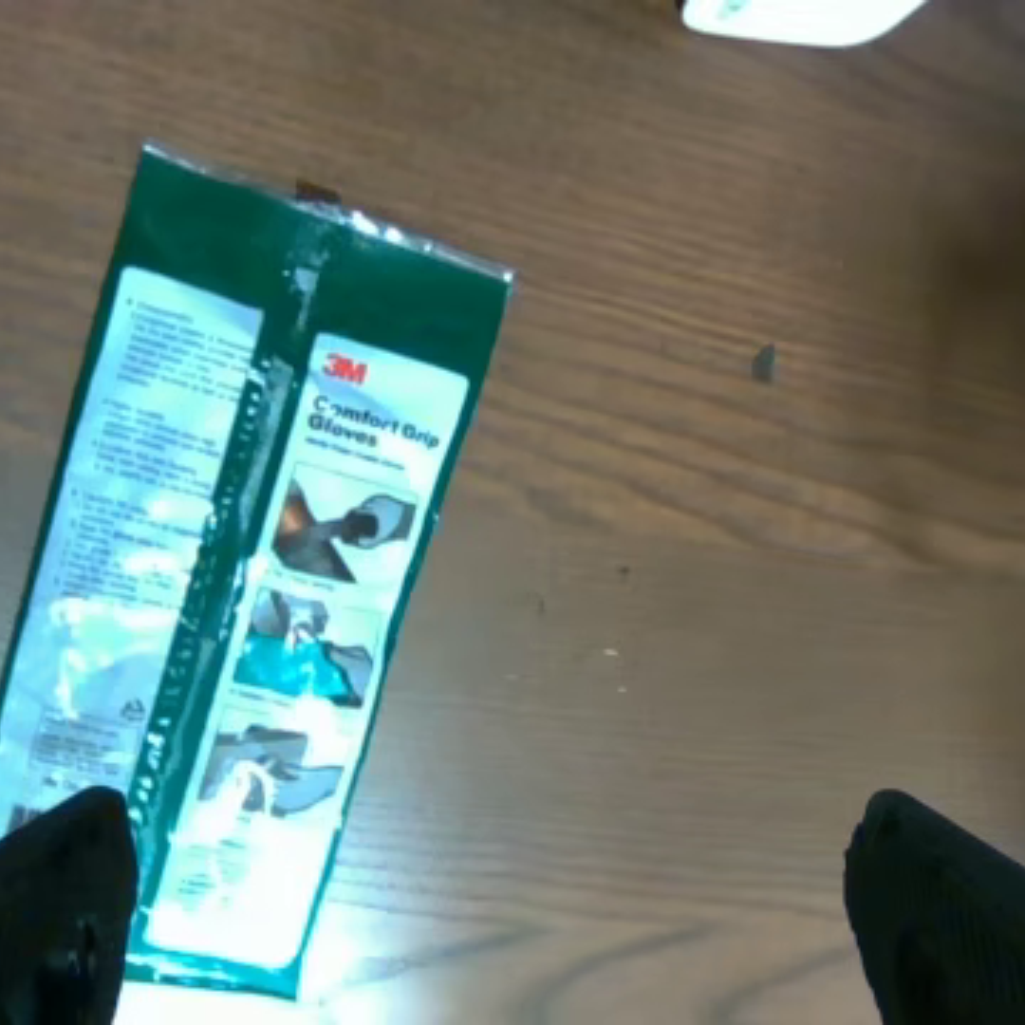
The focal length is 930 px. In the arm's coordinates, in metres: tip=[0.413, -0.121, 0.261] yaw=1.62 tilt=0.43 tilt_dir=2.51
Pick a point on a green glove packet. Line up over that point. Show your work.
Green glove packet: at (251, 570)
Going straight down, the gripper lands at: (291, 517)
Offset right in the image: about -0.014 m
Offset up in the image: about -0.020 m
Image right, in the arm's axes = (cos(yaw), sin(yaw)) = (cos(1.62), sin(1.62)) = (-0.049, 0.999)
Image up, in the arm's axes = (-sin(yaw), cos(yaw)) = (-0.999, -0.049)
Move = offset right * image right + offset up * image up = -0.014 * (-0.049, 0.999) + (-0.020) * (-0.999, -0.049) = (0.021, -0.013) m
Goal = tip + move = (0.413, -0.121) + (0.021, -0.013) = (0.434, -0.134) m
Distance to move = sqrt(0.021^2 + (-0.013)^2) = 0.025 m
Lined up before moving (within 0.02 m)? 0.025 >= 0.02, so no
